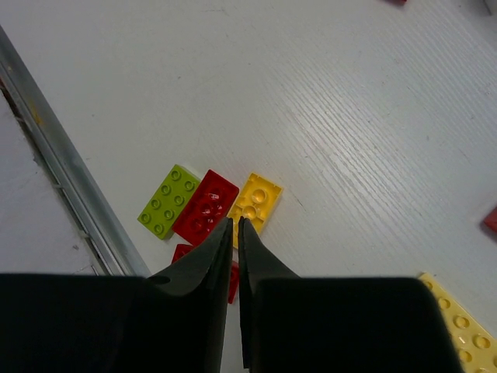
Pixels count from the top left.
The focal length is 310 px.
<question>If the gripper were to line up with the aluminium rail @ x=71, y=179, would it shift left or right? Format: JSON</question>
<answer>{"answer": "left"}</answer>
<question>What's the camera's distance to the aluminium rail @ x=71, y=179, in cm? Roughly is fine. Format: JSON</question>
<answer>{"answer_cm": 32}</answer>
